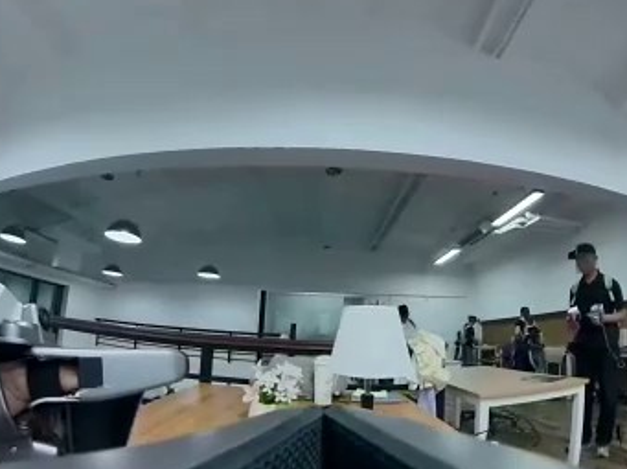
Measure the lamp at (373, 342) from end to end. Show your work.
Actual size ≈ 16.2 cm
Endpoints: (373, 306), (373, 377)
Size in pixels = 377 - 306 = 71 px
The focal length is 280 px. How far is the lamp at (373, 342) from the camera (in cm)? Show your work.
Distance = focal length * actual size / size in pixels = 280 * 16.2 / 71 = 63.9 cm
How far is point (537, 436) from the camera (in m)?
2.057
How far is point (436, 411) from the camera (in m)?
1.291
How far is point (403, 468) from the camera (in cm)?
6.5
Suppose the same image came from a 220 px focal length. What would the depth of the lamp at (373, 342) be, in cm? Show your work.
Distance = focal length * actual size / size in pixels = 220 * 16.2 / 71 = 50.2 cm
